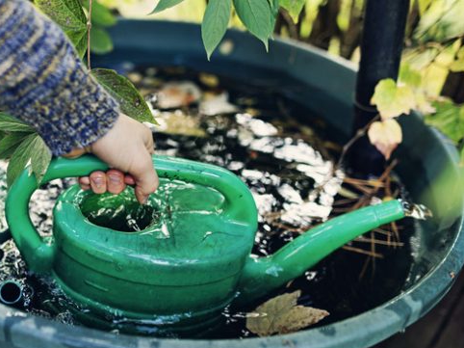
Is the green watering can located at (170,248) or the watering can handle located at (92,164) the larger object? the green watering can
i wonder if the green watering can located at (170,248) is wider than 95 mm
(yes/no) yes
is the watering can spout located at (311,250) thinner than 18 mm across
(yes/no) no
